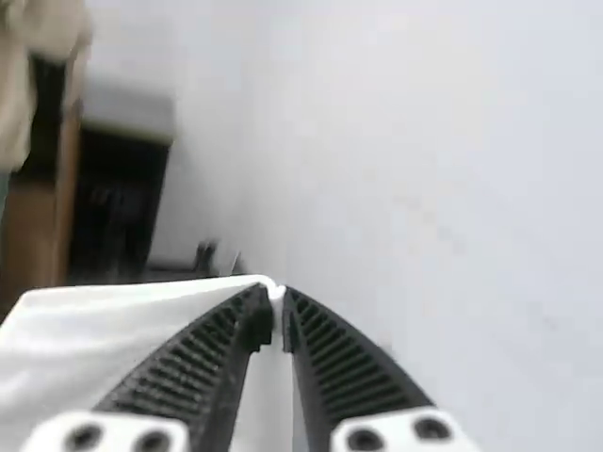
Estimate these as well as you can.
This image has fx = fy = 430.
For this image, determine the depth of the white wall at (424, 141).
615 mm
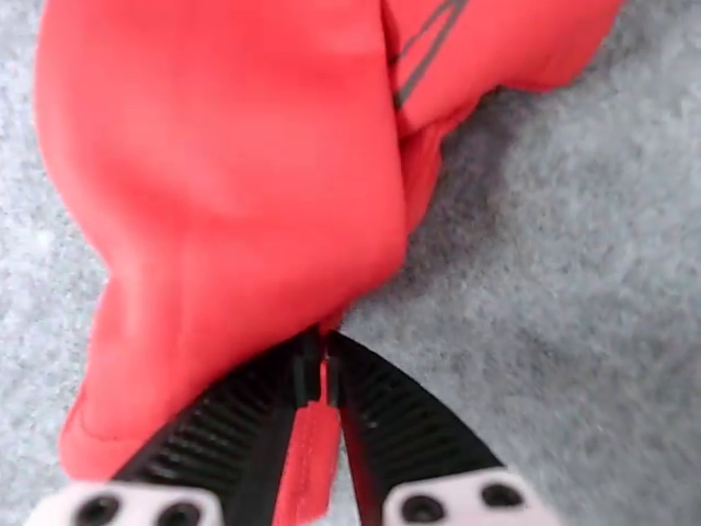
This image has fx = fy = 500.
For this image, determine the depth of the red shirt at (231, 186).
109 mm
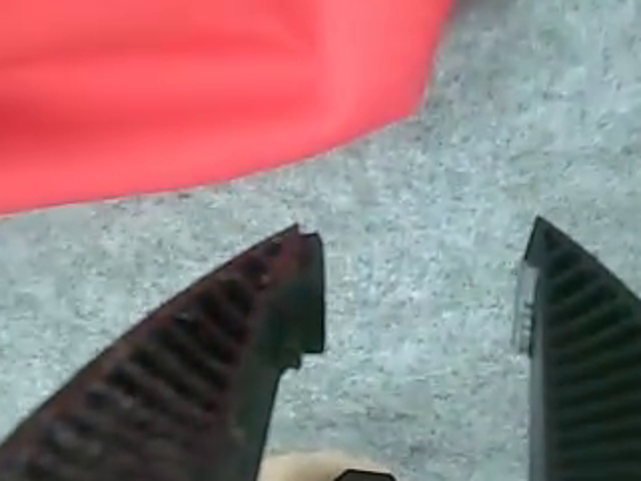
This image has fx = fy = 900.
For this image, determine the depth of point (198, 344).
110 mm
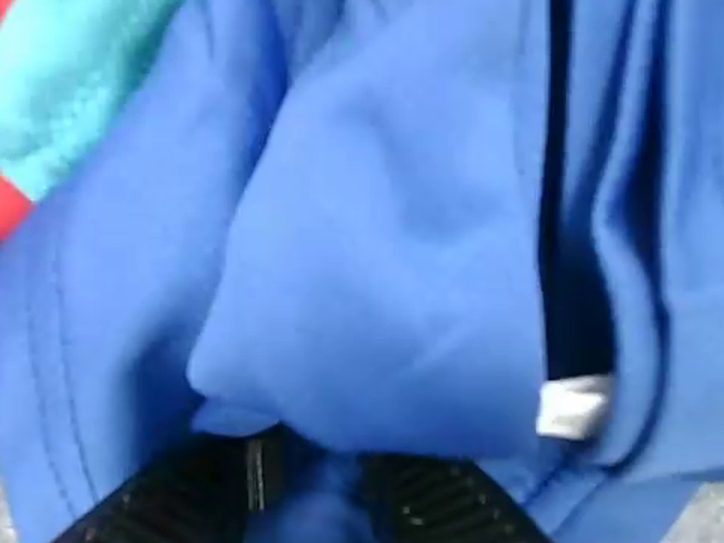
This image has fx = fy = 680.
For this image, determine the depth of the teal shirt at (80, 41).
112 mm
